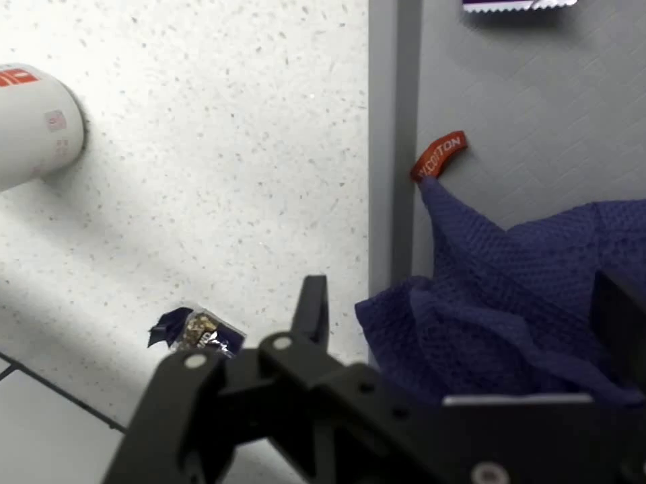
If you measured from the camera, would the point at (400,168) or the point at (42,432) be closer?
the point at (400,168)

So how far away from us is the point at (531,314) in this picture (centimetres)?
20.0 centimeters

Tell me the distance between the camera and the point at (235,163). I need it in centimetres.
26.3 centimeters

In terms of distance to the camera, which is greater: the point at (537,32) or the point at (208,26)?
the point at (208,26)

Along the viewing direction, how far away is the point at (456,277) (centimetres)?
21.6 centimeters

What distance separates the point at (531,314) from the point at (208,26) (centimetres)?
19.7 centimeters

